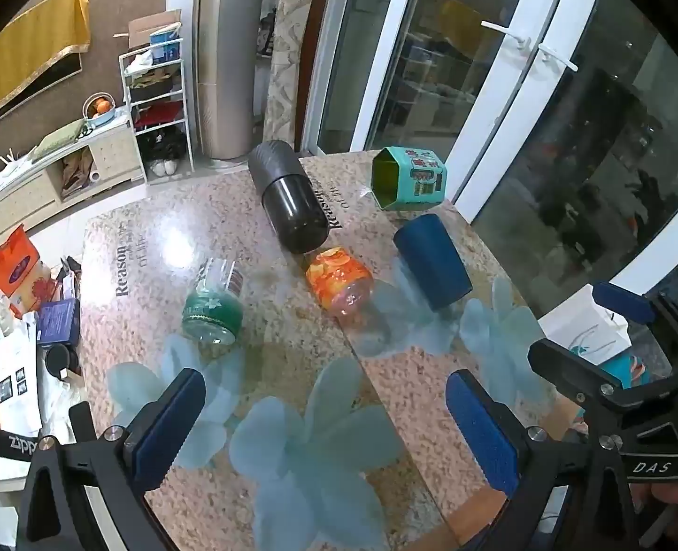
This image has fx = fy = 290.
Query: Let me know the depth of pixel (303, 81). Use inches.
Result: 53.6 in
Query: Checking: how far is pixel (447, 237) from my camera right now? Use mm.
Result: 372 mm
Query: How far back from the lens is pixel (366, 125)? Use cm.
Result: 117.0 cm
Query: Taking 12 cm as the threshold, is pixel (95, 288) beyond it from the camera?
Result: yes
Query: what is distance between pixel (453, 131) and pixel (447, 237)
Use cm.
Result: 260.8 cm
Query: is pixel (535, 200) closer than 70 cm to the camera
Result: no
